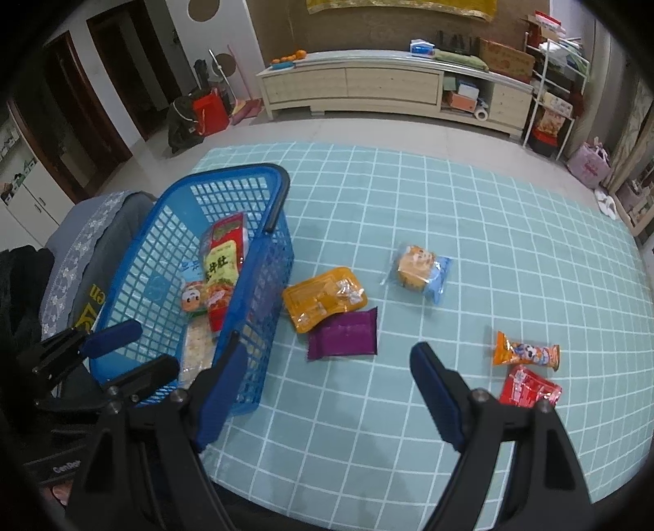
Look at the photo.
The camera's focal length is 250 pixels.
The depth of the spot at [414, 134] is one hundred thirteen centimetres.
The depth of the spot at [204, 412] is six centimetres.
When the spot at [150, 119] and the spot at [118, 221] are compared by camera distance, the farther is the spot at [150, 119].
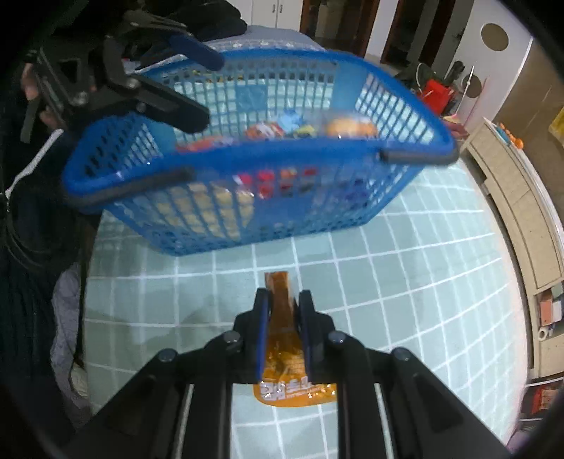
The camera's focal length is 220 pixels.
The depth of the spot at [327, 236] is eighteen centimetres.
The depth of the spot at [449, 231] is twenty centimetres.
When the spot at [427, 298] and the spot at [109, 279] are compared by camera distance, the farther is the spot at [427, 298].
